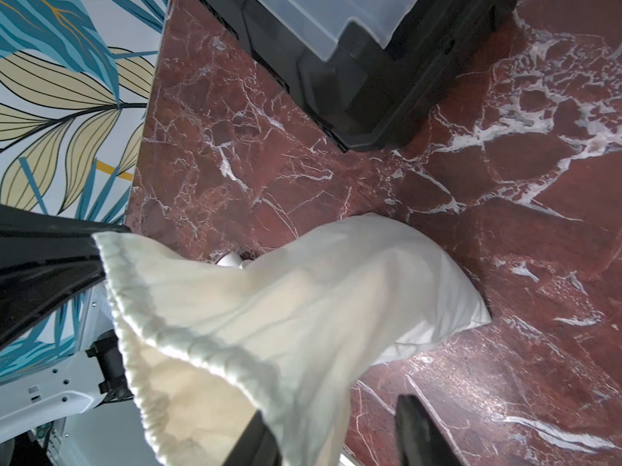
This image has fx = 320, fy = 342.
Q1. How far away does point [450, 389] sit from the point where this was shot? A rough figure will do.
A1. Around 14 inches.

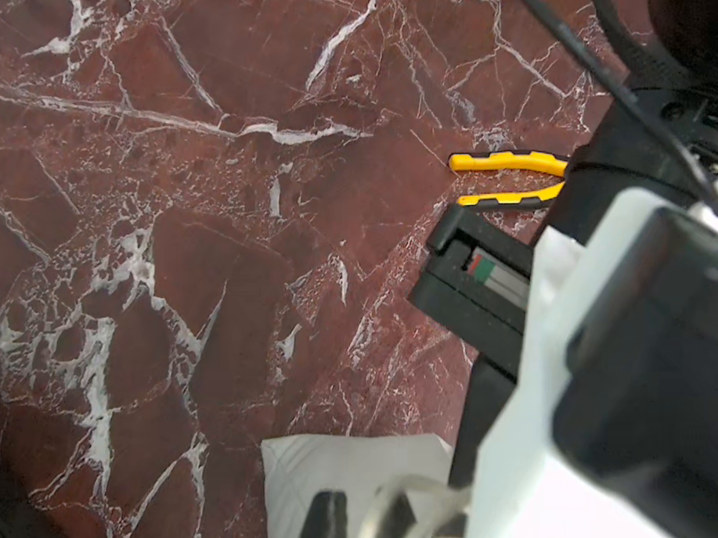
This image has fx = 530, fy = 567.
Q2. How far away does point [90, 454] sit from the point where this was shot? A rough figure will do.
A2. Around 15 inches.

